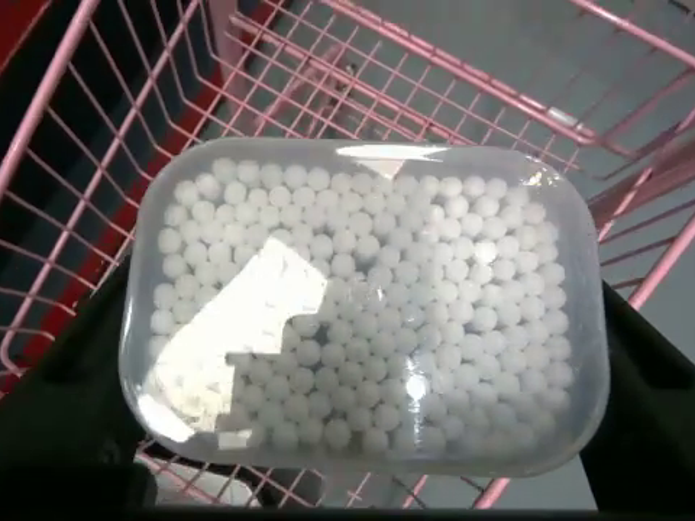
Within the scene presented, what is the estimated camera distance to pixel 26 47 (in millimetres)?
530

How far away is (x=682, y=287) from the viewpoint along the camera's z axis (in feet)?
3.259

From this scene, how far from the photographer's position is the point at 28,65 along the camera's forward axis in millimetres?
549

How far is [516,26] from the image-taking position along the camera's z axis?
103.2cm

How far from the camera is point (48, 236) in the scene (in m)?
0.834

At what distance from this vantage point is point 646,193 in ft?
1.183
